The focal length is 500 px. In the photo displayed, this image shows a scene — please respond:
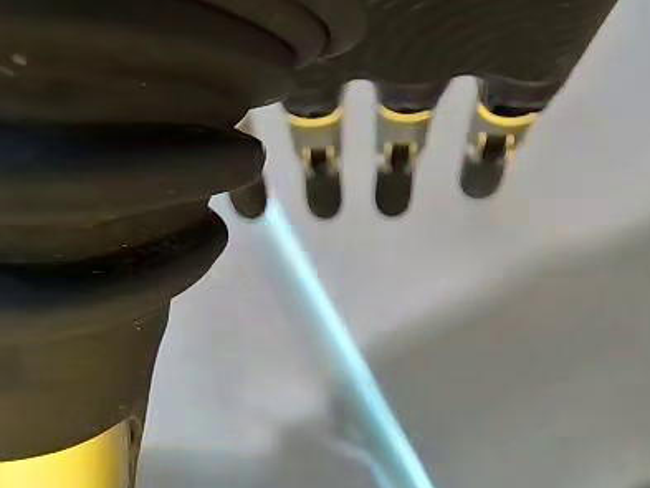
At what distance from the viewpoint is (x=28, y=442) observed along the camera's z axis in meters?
0.07

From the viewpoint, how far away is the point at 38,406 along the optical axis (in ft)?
0.23

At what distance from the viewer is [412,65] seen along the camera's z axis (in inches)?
3.34

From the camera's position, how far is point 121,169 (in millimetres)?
54

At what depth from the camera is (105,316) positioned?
63mm

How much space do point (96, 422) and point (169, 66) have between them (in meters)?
0.05

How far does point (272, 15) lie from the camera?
0.189 feet

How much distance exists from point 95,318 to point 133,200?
17 millimetres

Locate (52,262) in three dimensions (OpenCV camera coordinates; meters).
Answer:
(-0.032, 0.002, 0.059)

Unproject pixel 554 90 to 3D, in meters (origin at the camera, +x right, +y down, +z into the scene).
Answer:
(0.042, -0.028, 0.092)

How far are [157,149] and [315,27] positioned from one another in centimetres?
2.4

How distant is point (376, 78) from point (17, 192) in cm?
6.1

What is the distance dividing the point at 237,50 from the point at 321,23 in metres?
0.01

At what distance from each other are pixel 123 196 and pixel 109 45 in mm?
15

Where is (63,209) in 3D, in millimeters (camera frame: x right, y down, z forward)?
(-27, -4, 52)

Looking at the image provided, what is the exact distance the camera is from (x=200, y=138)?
6.2 centimetres

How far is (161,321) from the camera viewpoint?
75 mm

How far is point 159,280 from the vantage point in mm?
65
